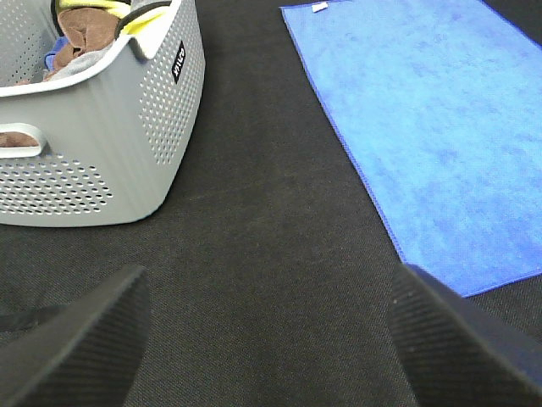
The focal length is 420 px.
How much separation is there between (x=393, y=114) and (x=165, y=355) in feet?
1.279

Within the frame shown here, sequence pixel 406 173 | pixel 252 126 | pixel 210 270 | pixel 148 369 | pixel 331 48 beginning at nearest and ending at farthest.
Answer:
pixel 148 369 → pixel 210 270 → pixel 406 173 → pixel 252 126 → pixel 331 48

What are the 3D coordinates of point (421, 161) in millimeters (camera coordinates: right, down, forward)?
(176, -27, 487)

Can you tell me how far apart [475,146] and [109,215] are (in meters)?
0.420

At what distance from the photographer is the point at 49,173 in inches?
15.19

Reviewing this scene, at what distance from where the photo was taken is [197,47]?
557mm

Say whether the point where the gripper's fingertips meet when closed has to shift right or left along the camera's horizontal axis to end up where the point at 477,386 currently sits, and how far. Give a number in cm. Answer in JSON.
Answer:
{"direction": "right", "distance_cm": 3.8}

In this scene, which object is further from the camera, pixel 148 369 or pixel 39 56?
pixel 39 56

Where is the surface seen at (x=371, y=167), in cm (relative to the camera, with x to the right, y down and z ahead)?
(11.9, -2.0, 48.7)

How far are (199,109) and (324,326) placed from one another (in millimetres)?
343

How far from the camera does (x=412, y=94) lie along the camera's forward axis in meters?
0.568

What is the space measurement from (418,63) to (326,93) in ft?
0.493

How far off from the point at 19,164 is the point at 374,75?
45.9 centimetres

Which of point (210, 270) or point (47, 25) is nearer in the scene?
point (210, 270)

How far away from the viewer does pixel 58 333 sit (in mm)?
81

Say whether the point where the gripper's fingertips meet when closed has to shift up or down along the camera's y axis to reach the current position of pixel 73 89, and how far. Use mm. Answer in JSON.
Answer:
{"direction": "up", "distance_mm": 104}

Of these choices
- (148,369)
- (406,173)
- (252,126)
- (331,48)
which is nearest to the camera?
(148,369)

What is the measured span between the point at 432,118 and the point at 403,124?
3.8 cm

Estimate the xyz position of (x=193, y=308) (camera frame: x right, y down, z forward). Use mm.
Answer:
(-70, 113, 386)

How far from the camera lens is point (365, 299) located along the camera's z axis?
38.1 centimetres

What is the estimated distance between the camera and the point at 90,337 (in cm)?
8.4

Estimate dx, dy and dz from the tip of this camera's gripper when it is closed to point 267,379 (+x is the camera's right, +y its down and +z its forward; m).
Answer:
(-0.002, 0.126, 0.221)

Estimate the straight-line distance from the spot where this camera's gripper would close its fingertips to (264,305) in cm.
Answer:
27.4

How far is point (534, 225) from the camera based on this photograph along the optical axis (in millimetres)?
420

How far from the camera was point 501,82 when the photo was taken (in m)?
0.571

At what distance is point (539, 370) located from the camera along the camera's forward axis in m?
0.069

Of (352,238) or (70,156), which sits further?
(352,238)
